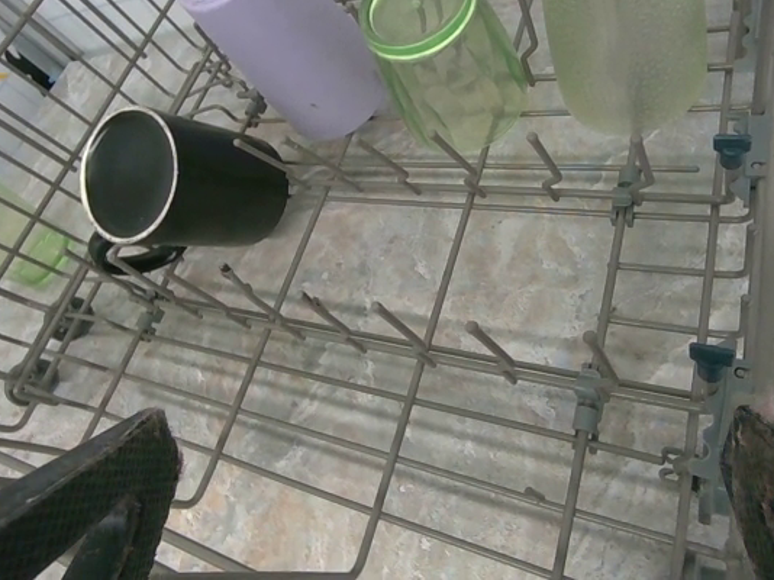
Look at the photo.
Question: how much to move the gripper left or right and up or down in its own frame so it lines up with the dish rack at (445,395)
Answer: The gripper should go 0.1 cm to the right and 14.9 cm down.

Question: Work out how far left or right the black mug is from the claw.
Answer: 15.3 cm to the left, more or less.

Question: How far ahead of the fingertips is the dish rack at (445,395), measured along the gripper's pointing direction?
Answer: Still 17.8 cm.

